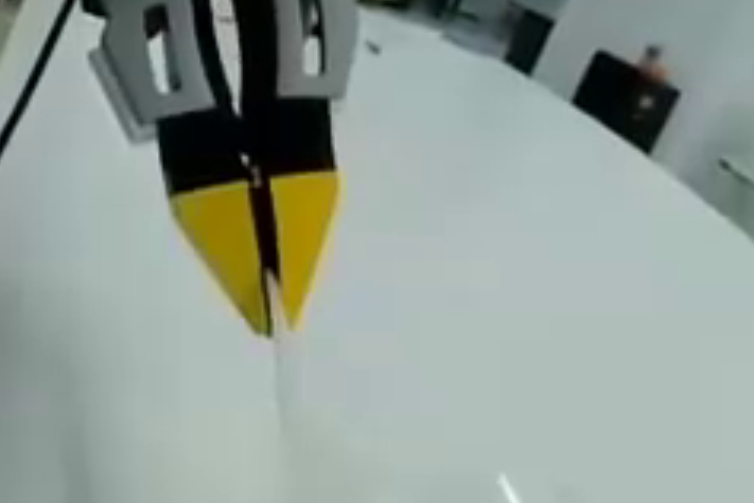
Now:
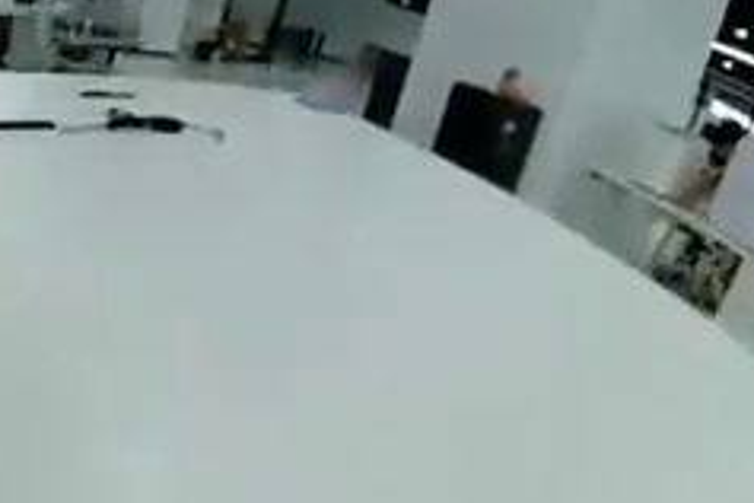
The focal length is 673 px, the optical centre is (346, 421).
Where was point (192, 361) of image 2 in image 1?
[360, 225]
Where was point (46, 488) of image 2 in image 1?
[215, 300]
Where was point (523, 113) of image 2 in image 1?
[661, 91]
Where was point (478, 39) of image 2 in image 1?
[625, 11]
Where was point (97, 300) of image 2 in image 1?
hidden
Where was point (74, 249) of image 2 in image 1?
hidden
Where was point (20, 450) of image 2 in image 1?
[189, 265]
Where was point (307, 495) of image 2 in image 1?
[471, 357]
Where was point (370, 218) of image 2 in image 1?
[520, 148]
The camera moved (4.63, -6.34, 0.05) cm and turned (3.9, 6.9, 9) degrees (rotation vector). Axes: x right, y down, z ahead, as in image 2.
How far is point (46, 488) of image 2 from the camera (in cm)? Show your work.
In image 1: (215, 300)
Lens distortion: too large to triangulate
Estimated depth ≈ 34.6 cm
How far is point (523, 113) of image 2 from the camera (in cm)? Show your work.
In image 1: (661, 91)
Lens distortion: too large to triangulate
Estimated depth ≈ 226.0 cm
